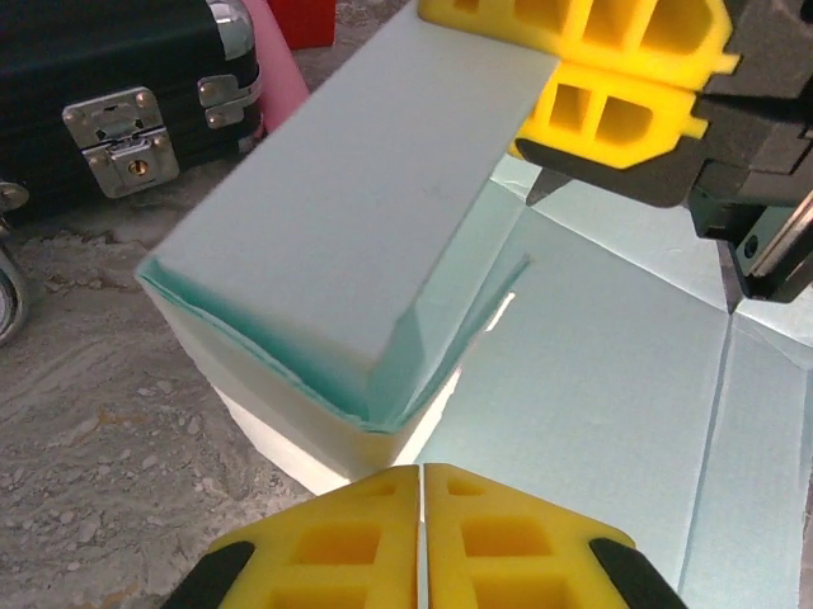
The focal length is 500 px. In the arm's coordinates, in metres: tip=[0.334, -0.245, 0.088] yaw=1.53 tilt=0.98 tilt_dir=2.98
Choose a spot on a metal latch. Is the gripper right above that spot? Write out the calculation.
Metal latch: pixel (120, 133)
Going straight down, the gripper lands at: (378, 531)
Gap right in the picture ~ -0.092 m
Gap up in the picture ~ 0.110 m
Picture right, in the arm's axes = (cos(yaw), sin(yaw)) = (cos(1.53), sin(1.53)) = (0.041, 0.999)
Picture up, in the arm's axes = (-sin(yaw), cos(yaw)) = (-0.999, 0.041)
Move = gap right * picture right + gap up * picture up = -0.092 * (0.041, 0.999) + 0.110 * (-0.999, 0.041) = (-0.114, -0.087) m
Target = tip + move = (0.334, -0.245) + (-0.114, -0.087) = (0.220, -0.332) m
Length of the move = sqrt((-0.114)**2 + (-0.087)**2) = 0.143 m
Lined up (within 0.02 m)? 0.143 >= 0.02, so no
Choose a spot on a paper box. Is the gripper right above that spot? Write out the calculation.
Paper box: pixel (332, 288)
Going straight down, the gripper lands at: (378, 531)
Gap right in the picture ~ -0.019 m
Gap up in the picture ~ 0.021 m
Picture right, in the arm's axes = (cos(yaw), sin(yaw)) = (cos(1.53), sin(1.53)) = (0.041, 0.999)
Picture up, in the arm's axes = (-sin(yaw), cos(yaw)) = (-0.999, 0.041)
Move = gap right * picture right + gap up * picture up = -0.019 * (0.041, 0.999) + 0.021 * (-0.999, 0.041) = (-0.022, -0.018) m
Target = tip + move = (0.334, -0.245) + (-0.022, -0.018) = (0.312, -0.263) m
Length of the move = sqrt((-0.022)**2 + (-0.018)**2) = 0.028 m
Lined up (within 0.02 m)? 0.028 >= 0.02, so no
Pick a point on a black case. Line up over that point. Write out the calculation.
Black case: pixel (125, 94)
Going straight down, the gripper lands at: (378, 531)
Gap right in the picture ~ -0.088 m
Gap up in the picture ~ 0.114 m
Picture right, in the arm's axes = (cos(yaw), sin(yaw)) = (cos(1.53), sin(1.53)) = (0.041, 0.999)
Picture up, in the arm's axes = (-sin(yaw), cos(yaw)) = (-0.999, 0.041)
Move = gap right * picture right + gap up * picture up = -0.088 * (0.041, 0.999) + 0.114 * (-0.999, 0.041) = (-0.117, -0.083) m
Target = tip + move = (0.334, -0.245) + (-0.117, -0.083) = (0.217, -0.328) m
Length of the move = sqrt((-0.117)**2 + (-0.083)**2) = 0.143 m
Lined up before moving (within 0.02 m)? 0.143 >= 0.02, so no
